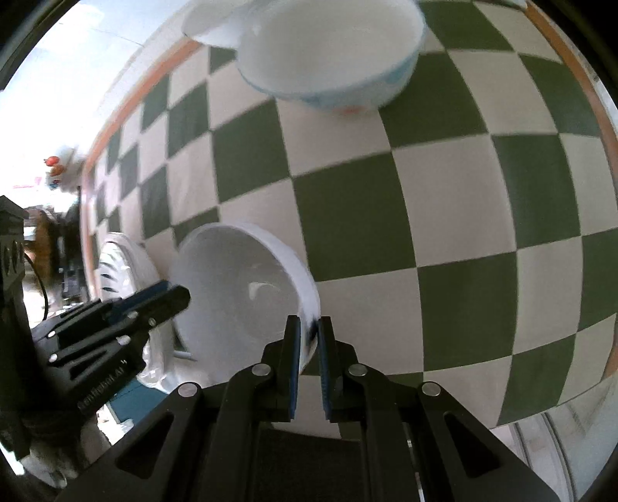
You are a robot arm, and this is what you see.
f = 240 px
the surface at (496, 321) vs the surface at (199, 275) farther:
The surface at (199, 275).
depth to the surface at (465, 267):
13.0 cm.
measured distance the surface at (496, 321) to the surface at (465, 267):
4.8 cm.
